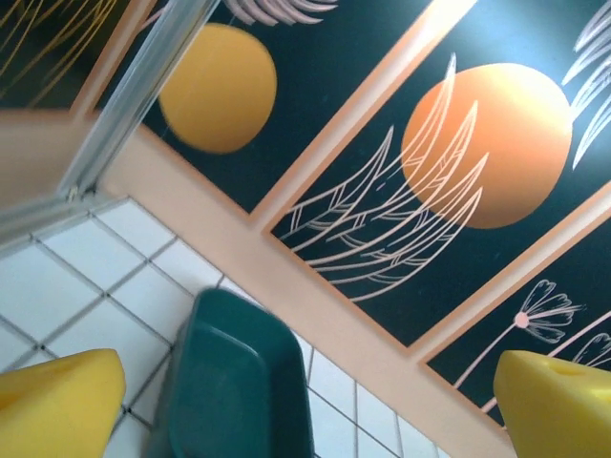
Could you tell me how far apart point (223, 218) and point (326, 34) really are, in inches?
Estimated: 12.1 in.
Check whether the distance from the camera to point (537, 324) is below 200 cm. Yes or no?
yes
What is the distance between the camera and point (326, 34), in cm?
About 50.2 cm.
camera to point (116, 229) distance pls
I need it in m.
It's 0.532 m away.
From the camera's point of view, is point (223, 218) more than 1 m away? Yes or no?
no
